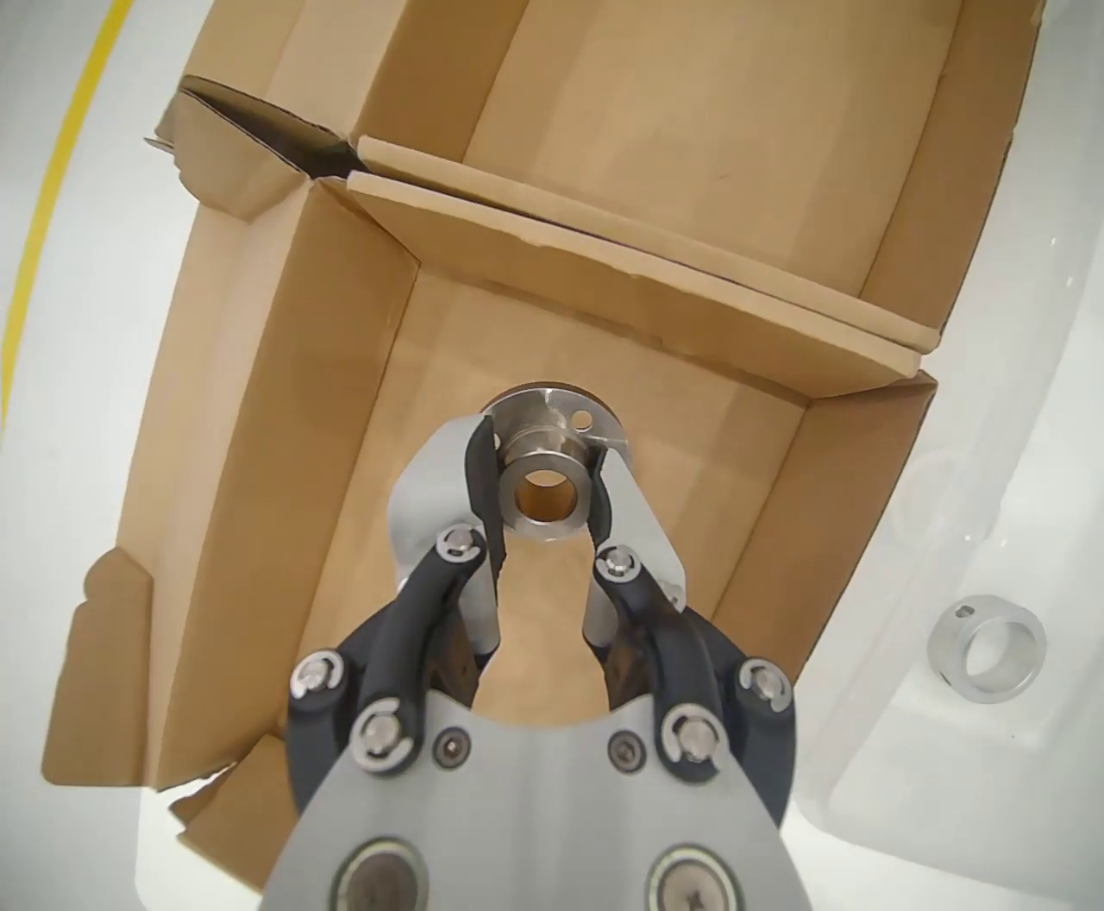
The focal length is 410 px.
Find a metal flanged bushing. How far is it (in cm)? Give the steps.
Pixel: (554, 431)
Edges: (548, 383), (573, 531)
Span in pixels = sqrt((573 - 548)**2 + (531 - 383)**2) = 150 px
True span ~ 4.6 cm
Distance = focal length * true span / span in pixels = 410 * 4.6 / 150 = 12.6 cm
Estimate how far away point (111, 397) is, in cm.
42.6
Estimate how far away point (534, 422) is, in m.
0.123
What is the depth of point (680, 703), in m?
0.062
